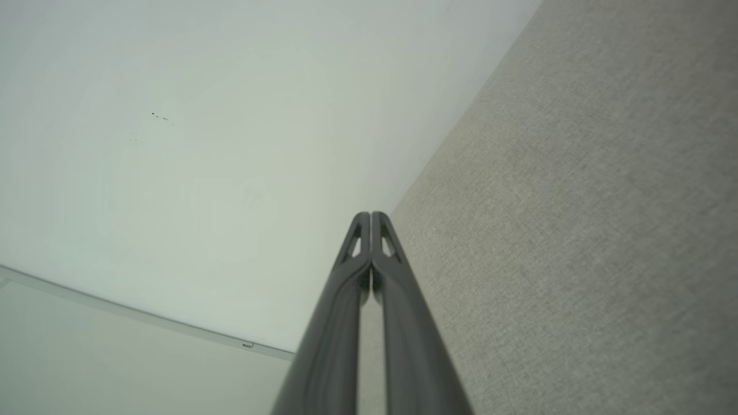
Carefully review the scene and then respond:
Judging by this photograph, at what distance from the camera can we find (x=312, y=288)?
0.86 metres

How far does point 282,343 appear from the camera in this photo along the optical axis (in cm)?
102.1

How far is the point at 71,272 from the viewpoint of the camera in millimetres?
830

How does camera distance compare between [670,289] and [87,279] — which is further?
[87,279]

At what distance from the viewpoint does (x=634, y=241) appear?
0.14 meters

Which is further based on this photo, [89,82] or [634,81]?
[89,82]

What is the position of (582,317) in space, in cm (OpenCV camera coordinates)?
(11.7, 6.1, 15.0)

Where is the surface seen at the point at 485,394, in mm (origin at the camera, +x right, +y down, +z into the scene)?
(77, 124, 181)

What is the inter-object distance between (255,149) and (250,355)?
0.85 m

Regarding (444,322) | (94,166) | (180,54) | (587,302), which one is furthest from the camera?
(94,166)

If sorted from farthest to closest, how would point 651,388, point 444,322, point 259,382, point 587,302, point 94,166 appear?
point 259,382
point 94,166
point 444,322
point 587,302
point 651,388

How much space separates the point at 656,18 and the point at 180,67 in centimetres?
69.4

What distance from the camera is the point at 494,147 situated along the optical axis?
0.917ft

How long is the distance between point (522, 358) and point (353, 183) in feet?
1.77

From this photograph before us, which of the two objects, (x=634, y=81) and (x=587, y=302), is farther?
(x=634, y=81)

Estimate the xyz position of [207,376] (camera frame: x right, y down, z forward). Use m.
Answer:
(-0.550, 0.592, 0.951)

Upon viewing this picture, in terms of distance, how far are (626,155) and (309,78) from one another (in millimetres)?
529

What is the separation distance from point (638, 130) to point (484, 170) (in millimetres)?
127

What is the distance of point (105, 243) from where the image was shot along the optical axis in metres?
0.78

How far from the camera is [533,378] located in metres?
0.16

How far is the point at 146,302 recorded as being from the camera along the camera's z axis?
0.90 m

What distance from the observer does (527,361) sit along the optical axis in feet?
0.55

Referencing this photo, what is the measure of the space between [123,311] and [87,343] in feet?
0.53
